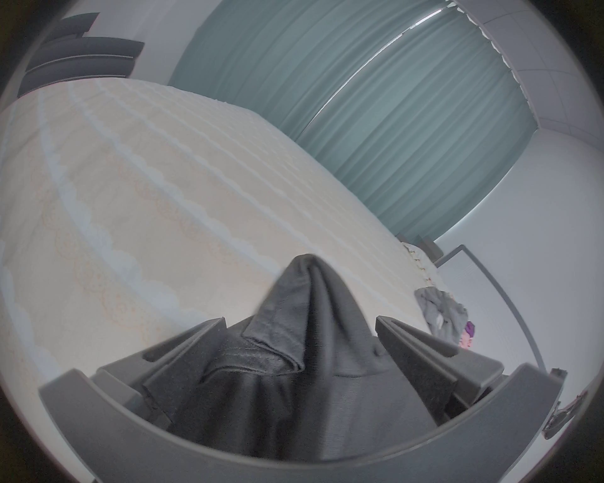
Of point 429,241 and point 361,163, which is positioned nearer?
point 361,163

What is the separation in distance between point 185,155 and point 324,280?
0.714ft

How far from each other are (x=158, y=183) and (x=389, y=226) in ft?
5.615

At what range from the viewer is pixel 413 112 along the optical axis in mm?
929

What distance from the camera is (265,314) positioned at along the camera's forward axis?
95 mm

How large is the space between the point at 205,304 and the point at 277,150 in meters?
0.511

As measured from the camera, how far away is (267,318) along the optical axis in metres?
0.093

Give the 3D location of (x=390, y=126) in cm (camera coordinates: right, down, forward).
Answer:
(71.6, -92.1, 103.4)

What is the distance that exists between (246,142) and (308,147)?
3.531 feet

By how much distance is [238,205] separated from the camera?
17.4 centimetres

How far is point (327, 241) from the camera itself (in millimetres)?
264

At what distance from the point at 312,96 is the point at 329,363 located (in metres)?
1.530

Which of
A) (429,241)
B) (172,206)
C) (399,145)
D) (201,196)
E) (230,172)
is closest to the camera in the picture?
(172,206)

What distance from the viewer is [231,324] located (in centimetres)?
9.2

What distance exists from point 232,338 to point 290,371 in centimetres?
4.1

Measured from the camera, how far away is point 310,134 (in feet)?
3.883

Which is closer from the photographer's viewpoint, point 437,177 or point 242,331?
point 242,331

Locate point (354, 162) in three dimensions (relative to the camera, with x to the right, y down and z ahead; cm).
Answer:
(44.3, -66.3, 124.6)

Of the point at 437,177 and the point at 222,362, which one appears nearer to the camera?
the point at 222,362

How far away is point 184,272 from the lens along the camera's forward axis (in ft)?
0.302

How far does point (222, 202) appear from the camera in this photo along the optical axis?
0.526 feet

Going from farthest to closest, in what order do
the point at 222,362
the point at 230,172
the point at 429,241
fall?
the point at 429,241, the point at 230,172, the point at 222,362

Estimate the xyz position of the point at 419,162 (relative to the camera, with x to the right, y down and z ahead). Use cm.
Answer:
(102.0, -67.9, 113.2)
